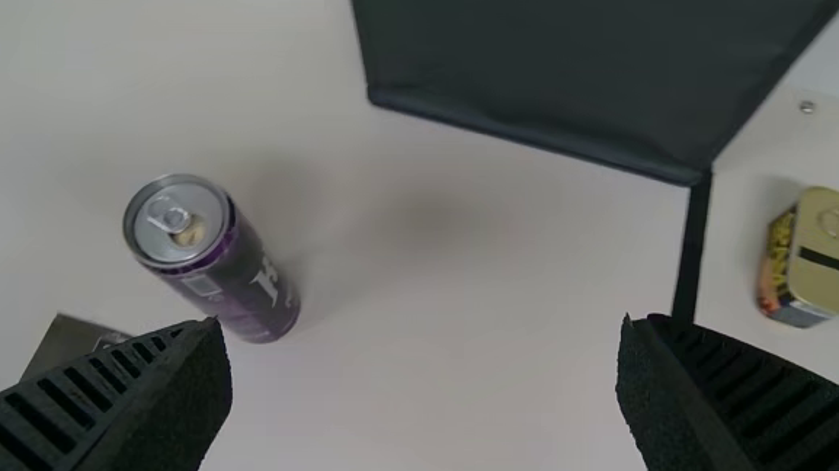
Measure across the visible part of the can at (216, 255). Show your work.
Physical span ≈ 5.4 cm
Edge pixels: (186, 296), (244, 220)
Span in pixels = sqrt((244 - 186)^2 + (296 - 220)^2) = 96 px
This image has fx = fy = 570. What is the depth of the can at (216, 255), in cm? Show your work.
Depth = focal length * physical span / span in pixels = 570 * 5.4 / 96 = 32.1 cm
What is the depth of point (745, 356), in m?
0.094
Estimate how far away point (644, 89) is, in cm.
40.4
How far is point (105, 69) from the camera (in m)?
0.500
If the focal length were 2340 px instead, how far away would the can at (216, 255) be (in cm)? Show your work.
Depth = focal length * physical span / span in pixels = 2340 * 5.4 / 96 = 131.6 cm
